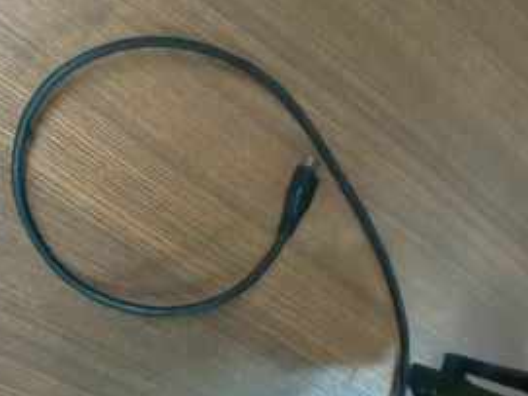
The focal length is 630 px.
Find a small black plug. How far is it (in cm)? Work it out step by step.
Pixel: (302, 188)
Edges: (284, 232), (313, 160)
Size in pixels = sqrt((313 - 284)^2 + (232 - 160)^2) = 78 px
True size ≈ 4.9 cm
Distance = focal length * true size / size in pixels = 630 * 4.9 / 78 = 39.6 cm
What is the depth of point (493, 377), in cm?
39.0
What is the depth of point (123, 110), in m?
0.35
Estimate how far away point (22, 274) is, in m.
0.34
